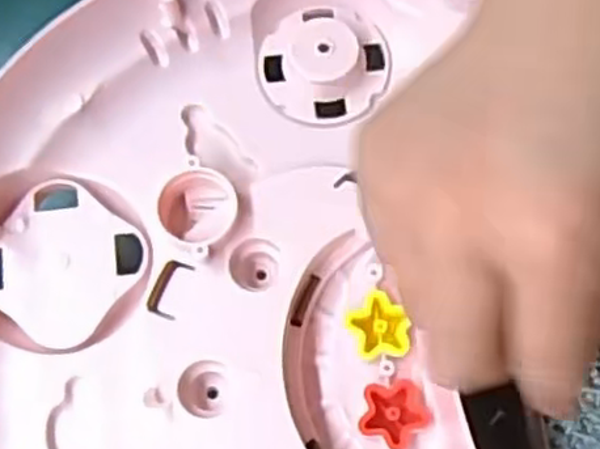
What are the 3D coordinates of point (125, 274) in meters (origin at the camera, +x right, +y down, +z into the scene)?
(-0.067, 0.019, 0.344)

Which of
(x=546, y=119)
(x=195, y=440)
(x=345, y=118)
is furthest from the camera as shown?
(x=345, y=118)

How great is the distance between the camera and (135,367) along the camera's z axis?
33.1 cm

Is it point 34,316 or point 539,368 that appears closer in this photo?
point 539,368

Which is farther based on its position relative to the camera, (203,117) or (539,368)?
(203,117)

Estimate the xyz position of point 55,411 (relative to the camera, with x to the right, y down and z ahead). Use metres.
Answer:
(-0.091, 0.070, 0.330)

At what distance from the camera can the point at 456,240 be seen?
9.38 inches

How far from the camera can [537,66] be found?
0.242 metres

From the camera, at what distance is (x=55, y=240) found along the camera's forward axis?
1.144 feet

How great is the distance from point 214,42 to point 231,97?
0.023 meters

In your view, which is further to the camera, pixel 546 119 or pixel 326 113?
pixel 326 113

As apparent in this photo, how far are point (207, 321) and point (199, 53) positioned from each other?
0.112m

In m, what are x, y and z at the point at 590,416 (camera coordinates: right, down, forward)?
(0.108, 0.071, 0.320)

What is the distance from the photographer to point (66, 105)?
0.351m

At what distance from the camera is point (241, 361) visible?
0.330 metres

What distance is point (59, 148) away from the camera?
355 millimetres

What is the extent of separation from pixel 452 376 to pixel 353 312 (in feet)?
0.321

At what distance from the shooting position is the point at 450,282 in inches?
9.54

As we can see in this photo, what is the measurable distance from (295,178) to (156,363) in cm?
8.9

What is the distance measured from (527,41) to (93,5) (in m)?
0.176

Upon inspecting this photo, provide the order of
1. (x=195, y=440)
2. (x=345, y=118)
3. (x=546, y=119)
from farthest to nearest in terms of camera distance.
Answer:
(x=345, y=118), (x=195, y=440), (x=546, y=119)

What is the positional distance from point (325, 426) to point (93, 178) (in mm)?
134

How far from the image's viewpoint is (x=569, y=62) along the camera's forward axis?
24.2 centimetres
